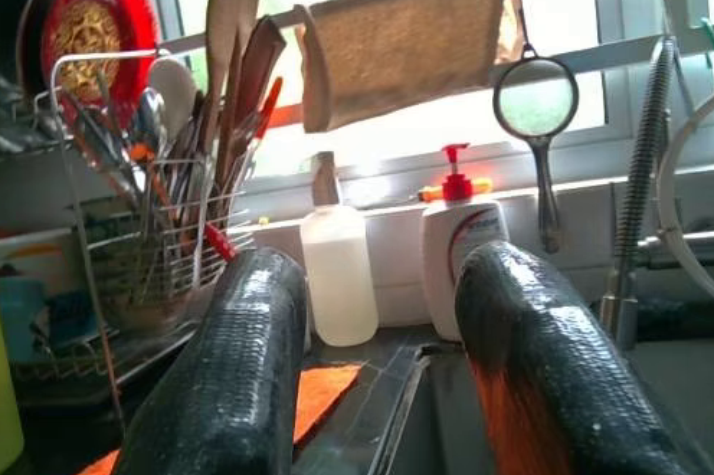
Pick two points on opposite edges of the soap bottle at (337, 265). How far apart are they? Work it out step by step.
Real size ≈ 20.0 cm
Endpoints: (322, 152), (348, 345)
Size in the image = √((348 − 322)² + (345 − 152)²) = 195 px
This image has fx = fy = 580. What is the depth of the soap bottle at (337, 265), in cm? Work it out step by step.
Depth = focal length × real size ÷ size in the image = 580 × 20.0 ÷ 195 = 59.5 cm
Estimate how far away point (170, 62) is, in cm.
53.3
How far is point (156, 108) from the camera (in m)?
0.483
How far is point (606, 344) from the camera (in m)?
0.066
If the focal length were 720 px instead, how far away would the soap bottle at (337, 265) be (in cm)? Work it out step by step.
Depth = focal length × real size ÷ size in the image = 720 × 20.0 ÷ 195 = 73.8 cm
